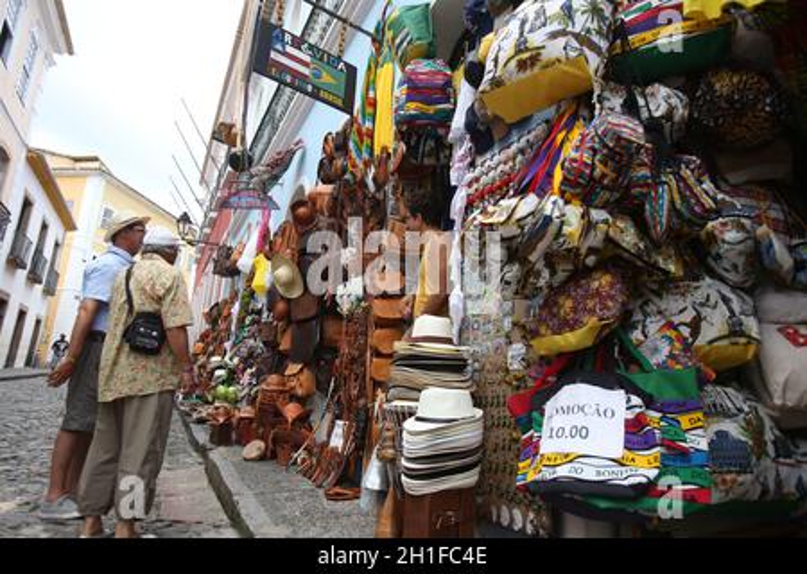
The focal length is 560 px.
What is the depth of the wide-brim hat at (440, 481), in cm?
201.0
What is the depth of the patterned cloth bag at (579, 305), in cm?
172.4
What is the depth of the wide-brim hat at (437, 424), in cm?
206.1
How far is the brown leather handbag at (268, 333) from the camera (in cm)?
531.2
